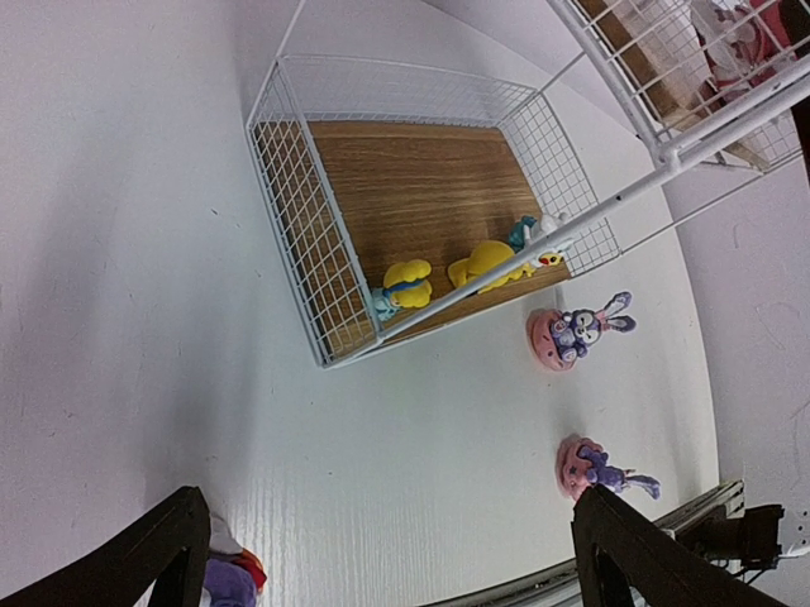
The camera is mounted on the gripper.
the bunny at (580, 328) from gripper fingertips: 332 millimeters
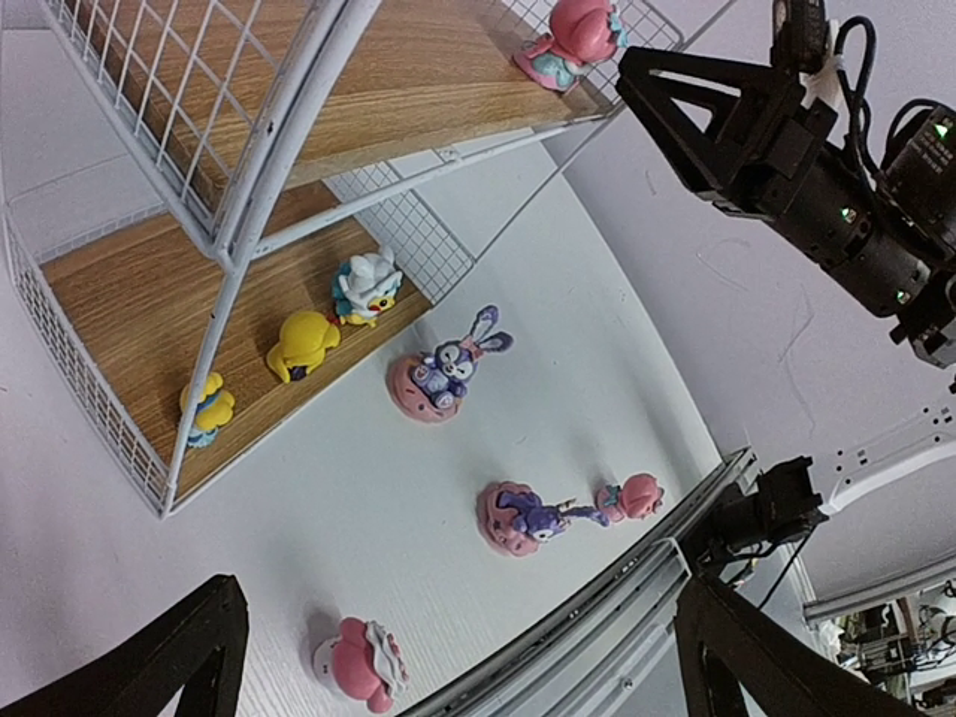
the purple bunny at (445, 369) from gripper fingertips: 314 millimeters
